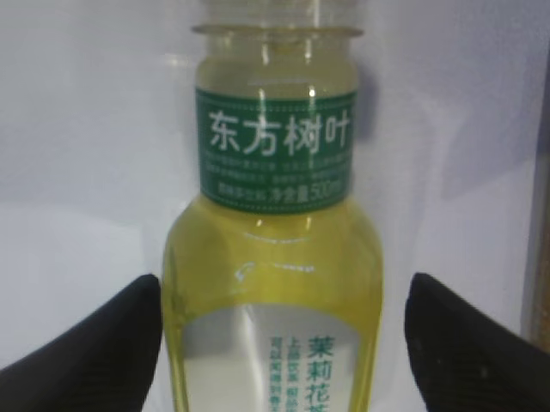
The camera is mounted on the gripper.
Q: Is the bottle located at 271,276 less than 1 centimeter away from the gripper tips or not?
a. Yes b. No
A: b.
